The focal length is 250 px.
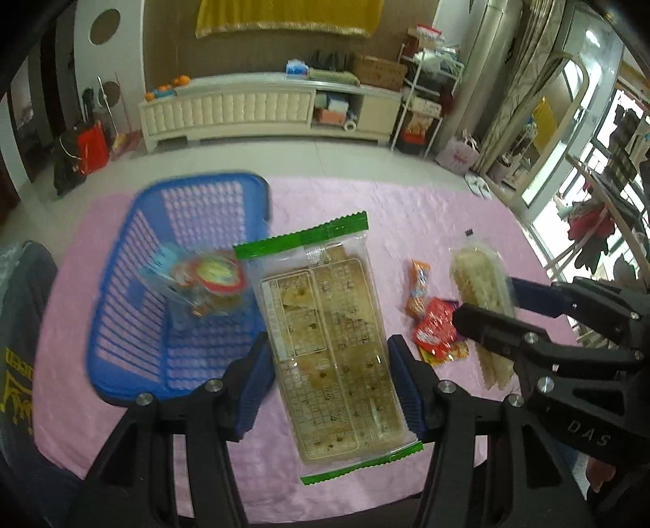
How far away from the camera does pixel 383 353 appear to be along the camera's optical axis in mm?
99

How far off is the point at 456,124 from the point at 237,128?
149.3 cm

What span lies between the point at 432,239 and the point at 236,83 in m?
1.372

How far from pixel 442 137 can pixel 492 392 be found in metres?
1.778

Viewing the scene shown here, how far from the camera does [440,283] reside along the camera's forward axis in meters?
0.383

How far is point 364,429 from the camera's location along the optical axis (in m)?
0.091

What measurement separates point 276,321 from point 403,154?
178.7 centimetres

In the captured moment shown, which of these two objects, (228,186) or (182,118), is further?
(182,118)

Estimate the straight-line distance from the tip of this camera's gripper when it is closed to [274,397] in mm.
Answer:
169

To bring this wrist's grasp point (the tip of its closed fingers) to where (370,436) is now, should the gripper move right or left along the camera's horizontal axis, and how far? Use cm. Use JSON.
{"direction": "right", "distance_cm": 1.8}

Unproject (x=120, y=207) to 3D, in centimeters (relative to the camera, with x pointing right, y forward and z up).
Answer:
(-43.1, 36.5, 13.4)

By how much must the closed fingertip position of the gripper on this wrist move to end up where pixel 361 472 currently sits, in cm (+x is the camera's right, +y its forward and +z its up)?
(3.6, 7.8, -18.6)

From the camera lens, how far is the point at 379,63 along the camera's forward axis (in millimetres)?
1112

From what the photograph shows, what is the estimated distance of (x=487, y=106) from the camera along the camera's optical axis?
4.082 feet

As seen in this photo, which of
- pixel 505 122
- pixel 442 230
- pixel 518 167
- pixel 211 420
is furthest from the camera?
pixel 518 167

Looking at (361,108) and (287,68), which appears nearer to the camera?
(287,68)

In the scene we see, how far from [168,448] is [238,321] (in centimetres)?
24.7

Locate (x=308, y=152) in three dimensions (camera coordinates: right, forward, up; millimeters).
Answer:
(-122, 1350, 715)

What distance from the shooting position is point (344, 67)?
50.44 inches

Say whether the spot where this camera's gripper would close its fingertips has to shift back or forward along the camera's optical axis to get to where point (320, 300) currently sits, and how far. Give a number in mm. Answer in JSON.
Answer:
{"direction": "back", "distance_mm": 28}

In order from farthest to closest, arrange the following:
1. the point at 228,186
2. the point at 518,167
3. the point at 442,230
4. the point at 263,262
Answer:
the point at 518,167
the point at 442,230
the point at 228,186
the point at 263,262

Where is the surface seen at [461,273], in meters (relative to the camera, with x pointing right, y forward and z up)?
(0.063, 0.107, 0.000)

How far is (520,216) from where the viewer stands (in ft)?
4.832

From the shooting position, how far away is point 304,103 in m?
1.247

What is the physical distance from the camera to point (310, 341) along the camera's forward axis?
0.097 m

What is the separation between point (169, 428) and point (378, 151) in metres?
1.744
